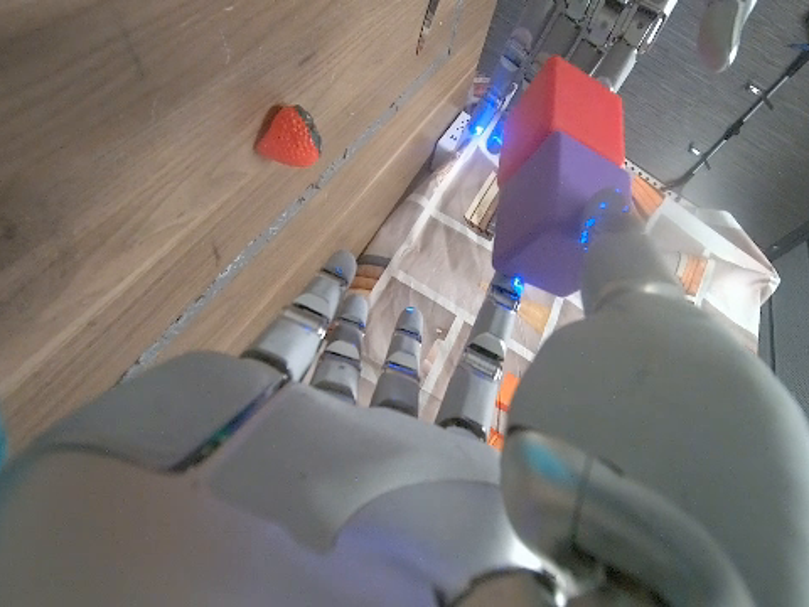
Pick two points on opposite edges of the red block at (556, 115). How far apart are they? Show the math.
Real size ≈ 4.7 cm
Edges: (506, 123), (621, 106)
Apparent size = sqrt((621 - 506)^2 + (123 - 106)^2) = 116 px
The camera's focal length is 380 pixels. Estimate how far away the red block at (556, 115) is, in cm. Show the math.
Depth = focal length * real size / apparent size = 380 * 4.7 / 116 = 15.4 cm
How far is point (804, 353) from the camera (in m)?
1.464
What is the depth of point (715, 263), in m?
0.886
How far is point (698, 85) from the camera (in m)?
1.515
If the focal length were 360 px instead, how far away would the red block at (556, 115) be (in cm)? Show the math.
Depth = focal length * real size / apparent size = 360 * 4.7 / 116 = 14.6 cm
